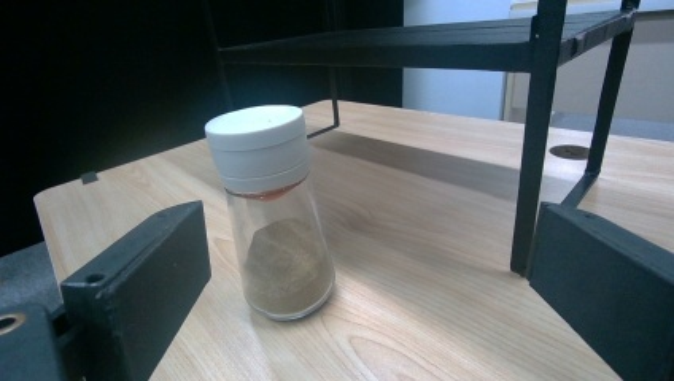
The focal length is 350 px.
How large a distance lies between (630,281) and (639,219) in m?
0.310

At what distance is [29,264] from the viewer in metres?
1.454

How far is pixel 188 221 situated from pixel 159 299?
2.0 cm

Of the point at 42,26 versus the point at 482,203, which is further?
the point at 42,26

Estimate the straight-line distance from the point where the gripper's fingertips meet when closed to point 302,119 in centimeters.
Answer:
9.7

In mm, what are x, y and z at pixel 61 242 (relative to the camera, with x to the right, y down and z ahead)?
(-307, 58, 383)

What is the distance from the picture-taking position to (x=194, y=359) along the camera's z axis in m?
0.221

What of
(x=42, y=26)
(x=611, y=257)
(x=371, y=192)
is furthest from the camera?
(x=42, y=26)

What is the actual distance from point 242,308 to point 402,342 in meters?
0.120

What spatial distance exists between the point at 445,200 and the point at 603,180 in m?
0.167

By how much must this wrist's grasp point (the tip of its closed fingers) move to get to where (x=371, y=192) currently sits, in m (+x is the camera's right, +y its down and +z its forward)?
(0.031, -0.004, 0.287)

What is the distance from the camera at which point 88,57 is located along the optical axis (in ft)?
3.707

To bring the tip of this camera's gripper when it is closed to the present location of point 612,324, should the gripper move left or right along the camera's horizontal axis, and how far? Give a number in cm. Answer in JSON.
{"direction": "right", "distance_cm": 4.7}

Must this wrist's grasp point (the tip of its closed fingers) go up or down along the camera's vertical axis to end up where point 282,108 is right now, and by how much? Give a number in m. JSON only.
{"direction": "up", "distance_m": 0.055}

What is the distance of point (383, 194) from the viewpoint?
39.3cm

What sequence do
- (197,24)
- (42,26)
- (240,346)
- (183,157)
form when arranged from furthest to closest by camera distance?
(197,24)
(42,26)
(183,157)
(240,346)

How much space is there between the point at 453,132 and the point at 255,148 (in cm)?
44.0

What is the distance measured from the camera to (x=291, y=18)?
152.3 centimetres

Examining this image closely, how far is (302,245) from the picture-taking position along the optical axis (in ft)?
0.712

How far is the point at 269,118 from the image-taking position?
7.55 inches

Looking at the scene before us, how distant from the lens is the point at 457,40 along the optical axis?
9.18 inches

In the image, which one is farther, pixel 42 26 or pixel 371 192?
pixel 42 26

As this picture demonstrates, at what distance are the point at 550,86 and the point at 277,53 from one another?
10.66 inches

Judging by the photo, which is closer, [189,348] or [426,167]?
[189,348]

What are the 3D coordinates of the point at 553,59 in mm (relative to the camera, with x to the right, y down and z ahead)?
(114, -68, 179)

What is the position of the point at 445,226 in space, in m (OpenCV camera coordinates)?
(0.102, 0.034, 0.322)

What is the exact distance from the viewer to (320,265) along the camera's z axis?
9.10 inches
